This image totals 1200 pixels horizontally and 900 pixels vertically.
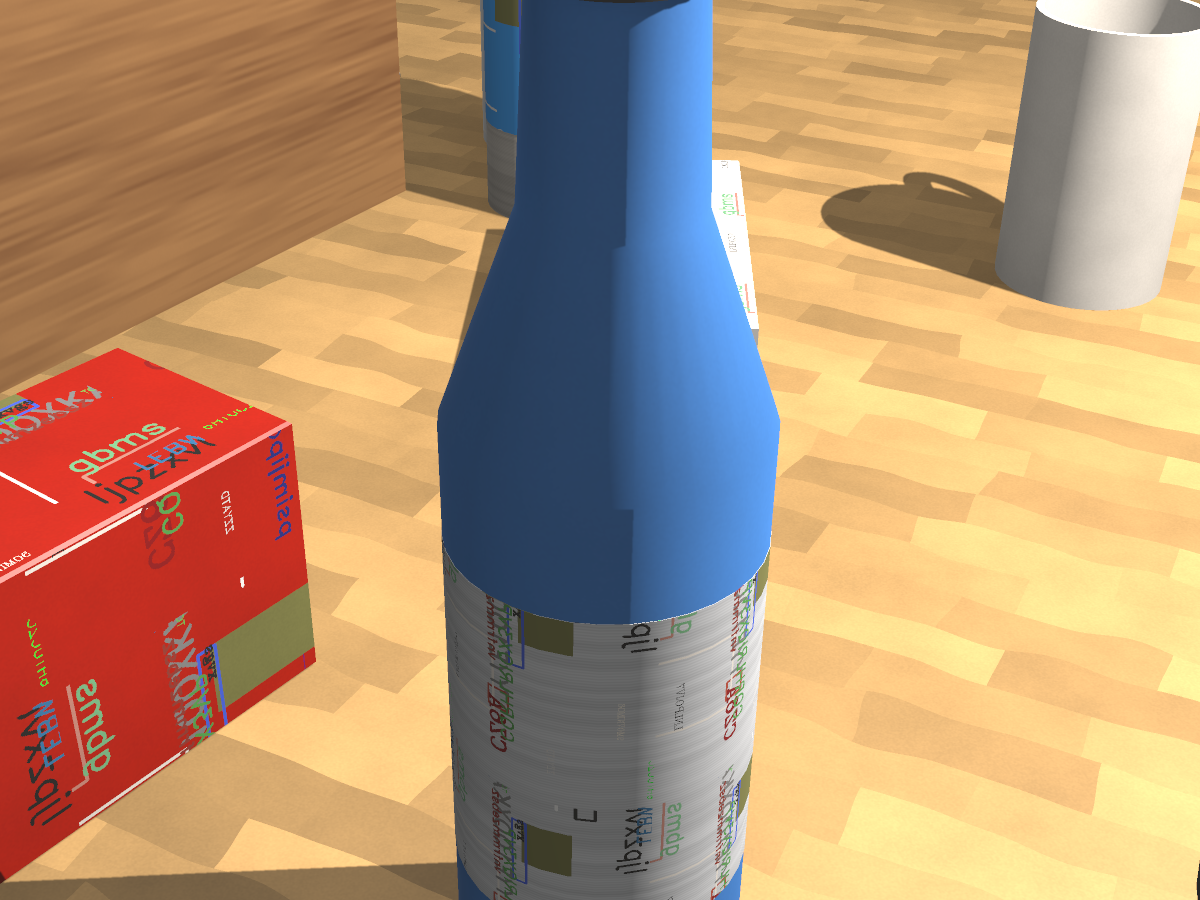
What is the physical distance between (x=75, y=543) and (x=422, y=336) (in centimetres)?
26.8

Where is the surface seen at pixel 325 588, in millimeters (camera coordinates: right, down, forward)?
(-81, 41, 460)

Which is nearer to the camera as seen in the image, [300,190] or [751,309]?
[751,309]

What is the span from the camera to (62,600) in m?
0.347

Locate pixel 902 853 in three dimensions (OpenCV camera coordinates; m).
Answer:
(0.072, 0.096, 0.372)

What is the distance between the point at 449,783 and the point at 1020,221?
1.192 ft

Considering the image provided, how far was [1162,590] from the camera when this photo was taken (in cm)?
46.5

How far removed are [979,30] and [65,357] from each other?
2.047 feet

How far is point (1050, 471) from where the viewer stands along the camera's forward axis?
0.522m

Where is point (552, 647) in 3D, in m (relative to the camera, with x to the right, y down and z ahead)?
(-0.008, 0.033, 0.264)

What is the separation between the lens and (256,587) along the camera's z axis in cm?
39.9

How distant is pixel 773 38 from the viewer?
945 millimetres

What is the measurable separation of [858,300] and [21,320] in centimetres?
32.1

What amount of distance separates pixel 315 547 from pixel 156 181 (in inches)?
7.58

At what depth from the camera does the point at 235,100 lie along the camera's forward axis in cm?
61.6

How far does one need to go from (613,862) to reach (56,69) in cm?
37.6

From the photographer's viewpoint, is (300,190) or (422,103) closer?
(300,190)

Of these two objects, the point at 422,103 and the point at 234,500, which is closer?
the point at 234,500

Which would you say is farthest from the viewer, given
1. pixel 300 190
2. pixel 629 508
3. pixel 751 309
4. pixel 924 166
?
pixel 924 166

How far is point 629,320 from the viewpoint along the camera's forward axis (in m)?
0.242

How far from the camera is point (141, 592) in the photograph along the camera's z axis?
14.42 inches

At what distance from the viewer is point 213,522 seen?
37.9cm

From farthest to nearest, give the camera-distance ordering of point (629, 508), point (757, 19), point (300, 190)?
1. point (757, 19)
2. point (300, 190)
3. point (629, 508)
